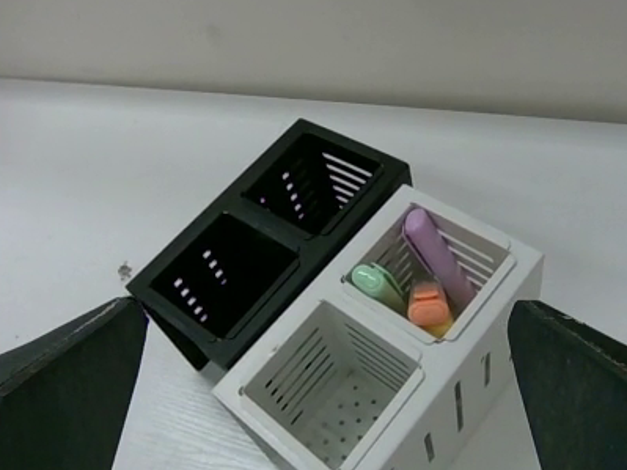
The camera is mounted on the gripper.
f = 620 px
The left/right gap between the gripper fingers and the white container located at (368, 401) measures 1.2 in to the right.
Horizontally, the black container located at (242, 260) is offset from the gripper to the left.
The scene depth at the white container located at (368, 401) is 17.3 in.
Measured along the approach axis, the fingertips are short of the black container located at (242, 260) by 8.3 in.
